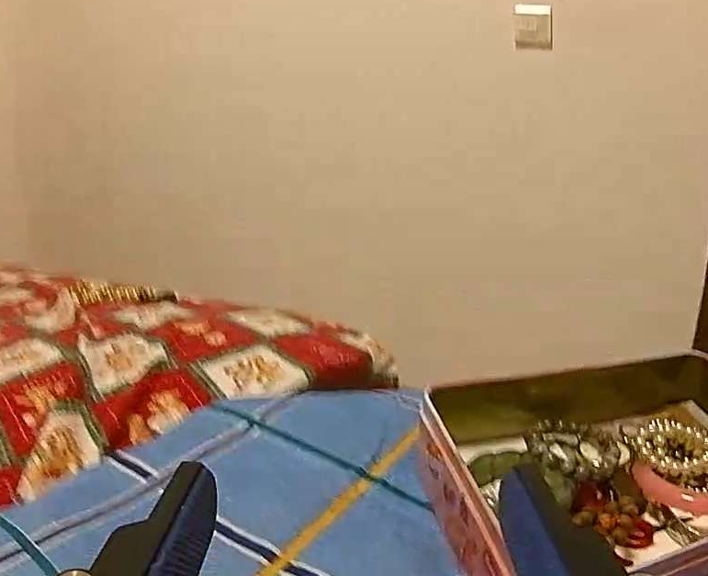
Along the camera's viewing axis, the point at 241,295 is 169 centimetres out.
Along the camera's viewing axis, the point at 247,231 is 163 centimetres out.
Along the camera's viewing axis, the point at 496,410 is 31 centimetres out.
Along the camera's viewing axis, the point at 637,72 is 108 centimetres out.
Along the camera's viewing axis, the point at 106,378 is 40 centimetres out.
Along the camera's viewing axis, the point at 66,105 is 185 centimetres out.
